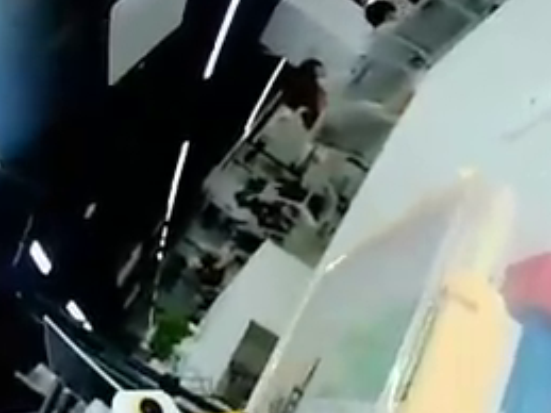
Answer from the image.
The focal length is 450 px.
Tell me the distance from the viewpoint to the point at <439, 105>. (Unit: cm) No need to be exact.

73 centimetres.

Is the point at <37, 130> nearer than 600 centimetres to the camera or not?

Yes.

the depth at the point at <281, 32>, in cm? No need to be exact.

521 centimetres.

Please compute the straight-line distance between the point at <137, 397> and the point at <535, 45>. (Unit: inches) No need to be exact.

23 inches.

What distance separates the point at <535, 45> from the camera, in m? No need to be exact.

0.48 metres.

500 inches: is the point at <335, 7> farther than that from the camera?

No.

